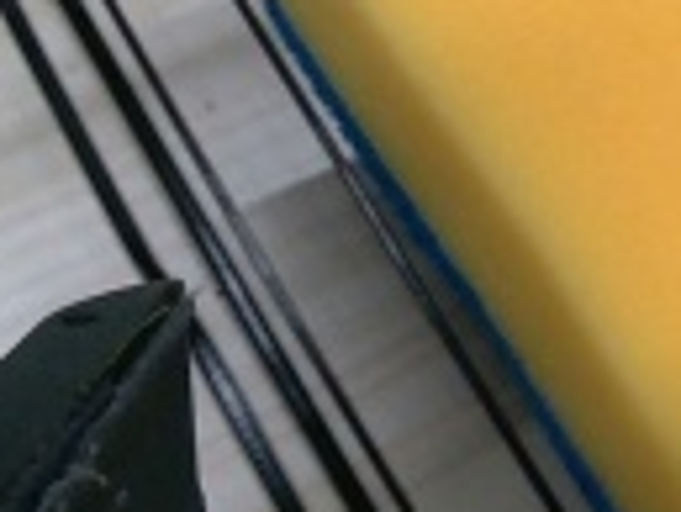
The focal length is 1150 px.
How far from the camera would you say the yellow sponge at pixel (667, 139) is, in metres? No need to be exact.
0.14

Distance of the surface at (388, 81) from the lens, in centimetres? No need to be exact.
15

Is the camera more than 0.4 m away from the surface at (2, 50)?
No

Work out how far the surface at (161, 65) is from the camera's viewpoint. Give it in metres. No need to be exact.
0.22

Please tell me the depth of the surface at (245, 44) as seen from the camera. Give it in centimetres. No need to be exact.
23

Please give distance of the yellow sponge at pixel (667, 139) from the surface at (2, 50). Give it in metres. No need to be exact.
0.13

